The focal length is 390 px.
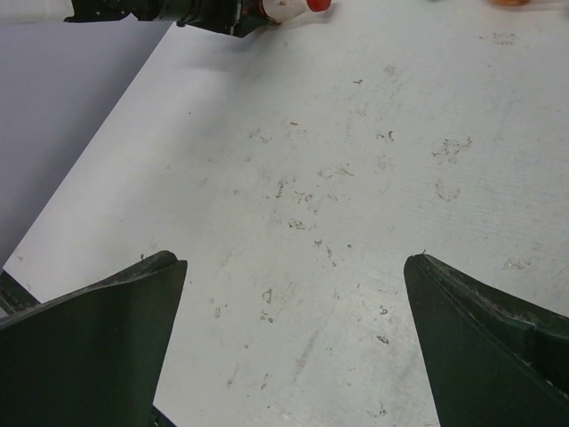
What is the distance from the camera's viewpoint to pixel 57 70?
0.648 metres

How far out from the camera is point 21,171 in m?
0.645

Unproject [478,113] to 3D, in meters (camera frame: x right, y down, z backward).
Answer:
(0.191, -0.098, -0.369)

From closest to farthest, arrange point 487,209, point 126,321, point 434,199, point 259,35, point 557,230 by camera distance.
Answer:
point 126,321, point 557,230, point 487,209, point 434,199, point 259,35

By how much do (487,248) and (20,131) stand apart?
690 millimetres

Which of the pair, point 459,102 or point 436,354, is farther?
point 459,102

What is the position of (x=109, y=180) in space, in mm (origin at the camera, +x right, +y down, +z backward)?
(-267, -51, -601)

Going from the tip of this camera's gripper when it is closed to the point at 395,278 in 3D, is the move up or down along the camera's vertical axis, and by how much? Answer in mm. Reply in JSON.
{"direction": "down", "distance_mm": 40}

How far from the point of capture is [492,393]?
0.083 metres

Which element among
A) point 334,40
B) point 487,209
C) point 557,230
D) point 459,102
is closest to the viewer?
point 557,230

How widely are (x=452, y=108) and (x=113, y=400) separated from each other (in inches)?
15.41

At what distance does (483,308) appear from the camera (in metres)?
0.088

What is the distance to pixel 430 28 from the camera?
1.463ft

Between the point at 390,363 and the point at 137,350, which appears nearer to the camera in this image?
the point at 137,350

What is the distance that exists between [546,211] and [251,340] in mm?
284

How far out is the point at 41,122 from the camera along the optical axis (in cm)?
64.9

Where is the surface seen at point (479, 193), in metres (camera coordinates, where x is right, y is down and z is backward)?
(0.174, -0.018, -0.335)

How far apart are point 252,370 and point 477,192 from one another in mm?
261

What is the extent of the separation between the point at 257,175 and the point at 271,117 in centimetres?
8.7

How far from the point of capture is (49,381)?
73 mm

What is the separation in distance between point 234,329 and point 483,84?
1.155 feet

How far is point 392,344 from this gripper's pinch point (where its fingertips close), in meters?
0.205

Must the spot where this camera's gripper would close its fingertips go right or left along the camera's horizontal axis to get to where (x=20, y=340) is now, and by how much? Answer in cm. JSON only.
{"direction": "left", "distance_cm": 4.9}

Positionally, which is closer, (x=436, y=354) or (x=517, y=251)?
(x=436, y=354)

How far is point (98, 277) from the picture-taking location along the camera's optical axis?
51.3 centimetres

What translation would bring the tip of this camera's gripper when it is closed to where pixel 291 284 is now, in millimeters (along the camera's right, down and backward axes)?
(3, 52, -232)

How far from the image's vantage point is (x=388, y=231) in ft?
1.177
